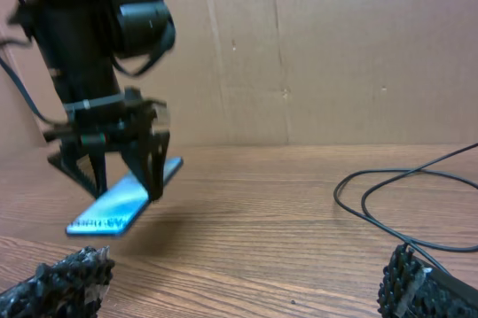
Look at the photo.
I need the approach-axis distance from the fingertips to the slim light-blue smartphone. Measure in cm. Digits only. 17.4
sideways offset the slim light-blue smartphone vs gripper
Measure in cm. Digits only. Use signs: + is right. -15.1
